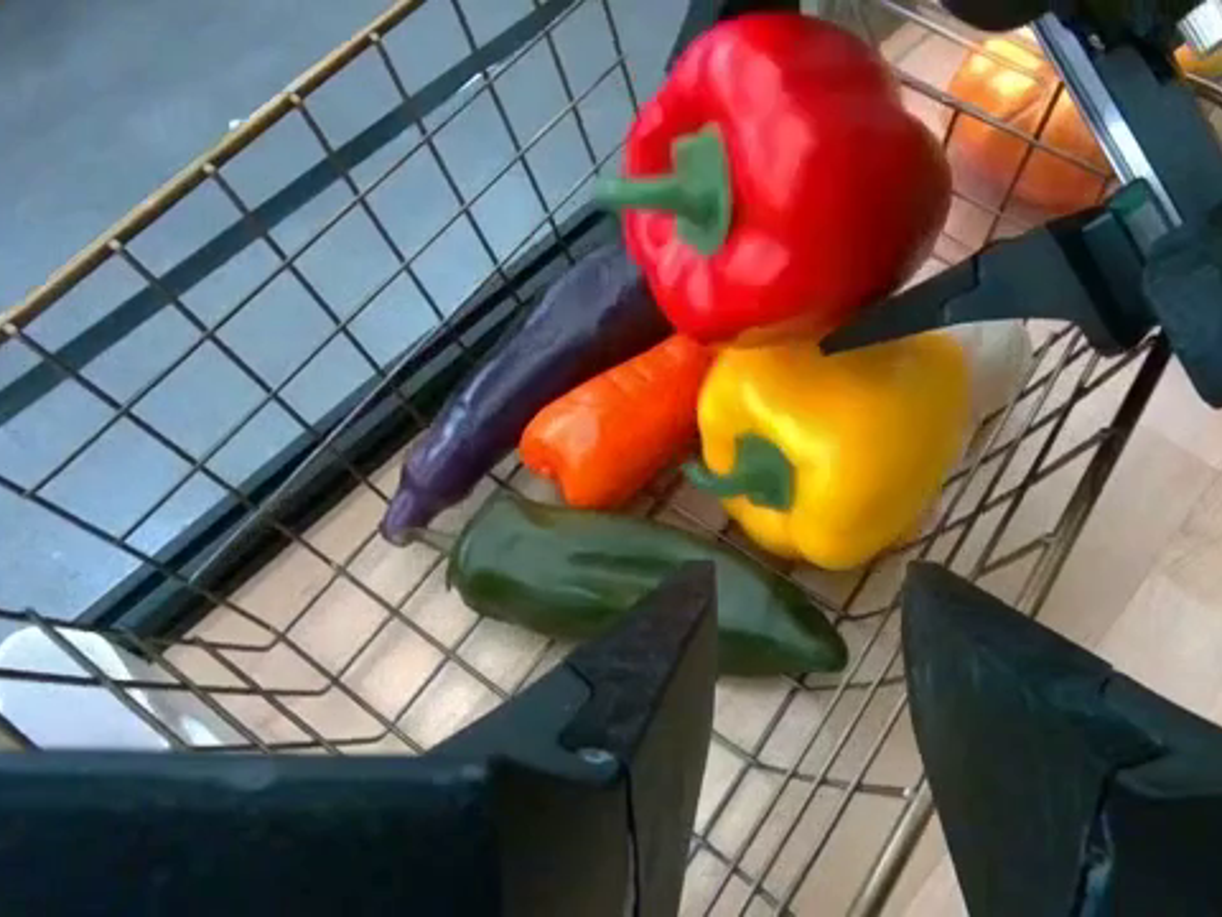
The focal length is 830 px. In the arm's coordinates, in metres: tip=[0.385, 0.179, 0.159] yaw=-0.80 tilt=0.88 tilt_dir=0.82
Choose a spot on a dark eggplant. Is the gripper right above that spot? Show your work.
Dark eggplant: pixel (528, 383)
Going straight down, the gripper lands at: (792, 804)
Gap right in the picture ≈ -0.087 m
Gap up in the picture ≈ 0.132 m
Picture right, in the arm's axes = (cos(yaw), sin(yaw)) = (cos(-0.80), sin(-0.80)) = (0.697, -0.717)
Picture up, in the arm's axes = (-sin(yaw), cos(yaw)) = (0.717, 0.697)
Move = gap right · picture right + gap up · picture up = -0.087 · (0.697, -0.717) + 0.132 · (0.717, 0.697) = (0.034, 0.154) m
Goal = tip + move = (0.385, 0.179) + (0.034, 0.154) = (0.419, 0.333) m
Length of the move = √(0.034² + 0.154²) = 0.158 m
Lined up (within 0.02 m)? 0.158 ≥ 0.02, so no
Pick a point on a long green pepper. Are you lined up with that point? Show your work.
Long green pepper: pixel (630, 574)
Going straight down, the gripper lands at: (792, 804)
Gap right in the picture ≈ -0.047 m
Gap up in the picture ≈ 0.061 m
Picture right, in the arm's axes = (cos(yaw), sin(yaw)) = (cos(-0.80), sin(-0.80)) = (0.697, -0.717)
Picture up, in the arm's axes = (-sin(yaw), cos(yaw)) = (0.717, 0.697)
Move = gap right · picture right + gap up · picture up = -0.047 · (0.697, -0.717) + 0.061 · (0.717, 0.697) = (0.011, 0.076) m
Goal = tip + move = (0.385, 0.179) + (0.011, 0.076) = (0.396, 0.255) m
Length of the move = √(0.011² + 0.076²) = 0.077 m
Lined up (within 0.02 m)? 0.077 ≥ 0.02, so no
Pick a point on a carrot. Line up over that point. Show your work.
Carrot: pixel (630, 419)
Going straight down, the gripper lands at: (792, 804)
Gap right in the picture ≈ -0.049 m
Gap up in the picture ≈ 0.113 m
Picture right, in the arm's axes = (cos(yaw), sin(yaw)) = (cos(-0.80), sin(-0.80)) = (0.697, -0.717)
Picture up, in the arm's axes = (-sin(yaw), cos(yaw)) = (0.717, 0.697)
Move = gap right · picture right + gap up · picture up = -0.049 · (0.697, -0.717) + 0.113 · (0.717, 0.697) = (0.047, 0.114) m
Goal = tip + move = (0.385, 0.179) + (0.047, 0.114) = (0.432, 0.293) m
Length of the move = √(0.047² + 0.114²) = 0.123 m
Lined up before the move (within 0.02 m)? 0.123 ≥ 0.02, so no
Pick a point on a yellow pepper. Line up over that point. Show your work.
Yellow pepper: pixel (833, 447)
Going straight down, the gripper lands at: (792, 804)
Gap right in the picture ≈ 0.014 m
Gap up in the picture ≈ 0.084 m
Picture right, in the arm's axes = (cos(yaw), sin(yaw)) = (cos(-0.80), sin(-0.80)) = (0.697, -0.717)
Picture up, in the arm's axes = (-sin(yaw), cos(yaw)) = (0.717, 0.697)
Move = gap right · picture right + gap up · picture up = 0.014 · (0.697, -0.717) + 0.084 · (0.717, 0.697) = (0.070, 0.049) m
Goal = tip + move = (0.385, 0.179) + (0.070, 0.049) = (0.455, 0.228) m
Length of the move = √(0.070² + 0.049²) = 0.085 m
Lined up before the move (within 0.02 m)? 0.085 ≥ 0.02, so no
